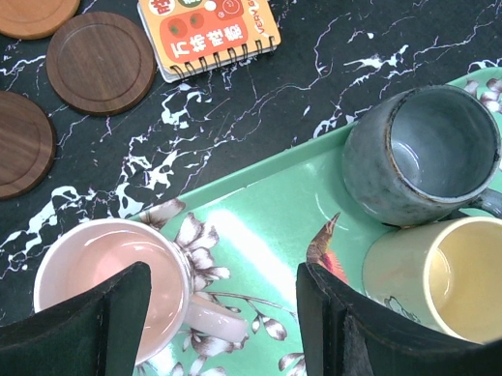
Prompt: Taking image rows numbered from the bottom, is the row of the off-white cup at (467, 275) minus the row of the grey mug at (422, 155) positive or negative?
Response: Negative

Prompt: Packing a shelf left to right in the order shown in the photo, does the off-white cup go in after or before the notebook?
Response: After

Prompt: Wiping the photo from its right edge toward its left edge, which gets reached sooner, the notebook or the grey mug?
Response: The grey mug

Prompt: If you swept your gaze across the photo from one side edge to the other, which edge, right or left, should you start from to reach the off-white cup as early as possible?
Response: Right

